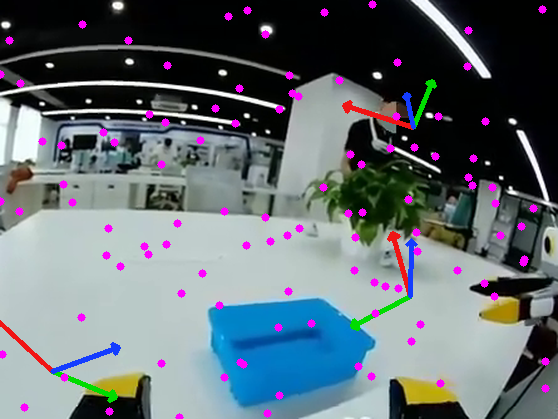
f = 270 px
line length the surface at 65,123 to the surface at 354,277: 248.2 in
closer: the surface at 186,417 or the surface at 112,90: The surface at 186,417
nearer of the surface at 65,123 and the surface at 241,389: The surface at 241,389
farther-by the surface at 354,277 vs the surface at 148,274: 6.9 in
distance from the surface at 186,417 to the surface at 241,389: 2.4 in
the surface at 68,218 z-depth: 27.7 in
